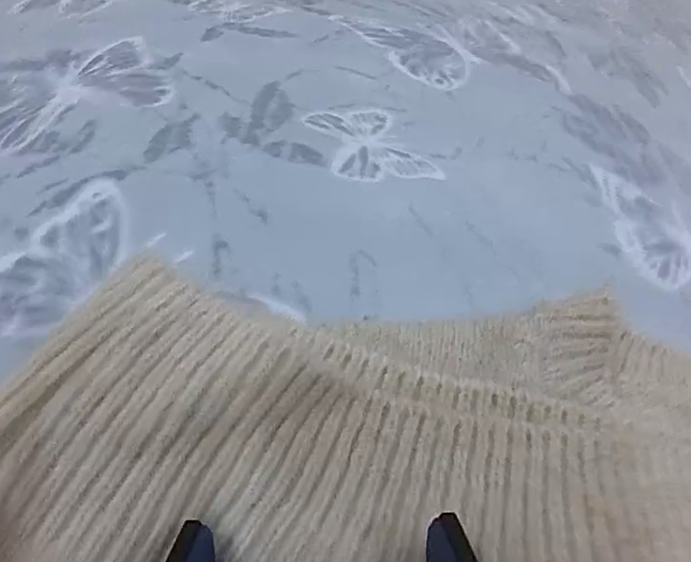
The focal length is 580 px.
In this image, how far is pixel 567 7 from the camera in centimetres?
55.9

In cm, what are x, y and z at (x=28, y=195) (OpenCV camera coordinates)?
(-13.2, -4.1, 21.9)

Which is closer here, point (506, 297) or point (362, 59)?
point (506, 297)

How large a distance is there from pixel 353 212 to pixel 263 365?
0.096m

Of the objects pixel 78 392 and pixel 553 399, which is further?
pixel 553 399

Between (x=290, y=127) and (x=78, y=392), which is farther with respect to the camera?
(x=290, y=127)

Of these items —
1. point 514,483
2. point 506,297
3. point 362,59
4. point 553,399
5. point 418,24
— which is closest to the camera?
point 514,483

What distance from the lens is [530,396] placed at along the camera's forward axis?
0.156m

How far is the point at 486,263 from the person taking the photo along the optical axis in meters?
0.216

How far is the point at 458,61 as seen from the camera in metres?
0.367

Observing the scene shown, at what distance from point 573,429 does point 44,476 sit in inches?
5.51

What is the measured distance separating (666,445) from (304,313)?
122mm

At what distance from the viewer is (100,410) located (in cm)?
13.4

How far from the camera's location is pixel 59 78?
0.304m

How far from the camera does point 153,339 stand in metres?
0.150

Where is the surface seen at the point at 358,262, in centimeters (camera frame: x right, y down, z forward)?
(0.5, -0.7, 20.7)

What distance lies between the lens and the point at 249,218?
0.218m

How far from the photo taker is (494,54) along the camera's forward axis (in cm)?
38.9

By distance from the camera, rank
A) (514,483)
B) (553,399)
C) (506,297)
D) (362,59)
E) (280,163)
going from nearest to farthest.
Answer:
(514,483), (553,399), (506,297), (280,163), (362,59)

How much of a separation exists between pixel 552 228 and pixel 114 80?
0.244 m

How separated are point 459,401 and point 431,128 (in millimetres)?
177

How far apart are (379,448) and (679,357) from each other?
4.82 inches

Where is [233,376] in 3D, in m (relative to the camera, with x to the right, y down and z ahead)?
(-0.028, 0.024, 0.145)
